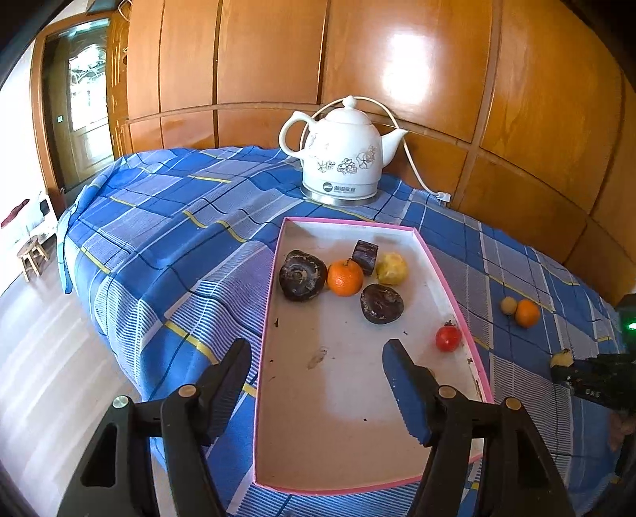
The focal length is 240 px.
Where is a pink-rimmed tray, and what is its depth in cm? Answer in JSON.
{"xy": [330, 431], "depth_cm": 15.8}
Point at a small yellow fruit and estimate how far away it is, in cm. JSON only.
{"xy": [392, 270], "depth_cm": 26.5}
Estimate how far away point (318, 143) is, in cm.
37.5
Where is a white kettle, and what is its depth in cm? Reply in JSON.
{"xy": [345, 155], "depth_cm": 36.6}
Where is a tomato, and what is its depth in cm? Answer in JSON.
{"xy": [449, 336], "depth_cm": 20.5}
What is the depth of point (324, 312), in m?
0.24
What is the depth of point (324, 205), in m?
0.42
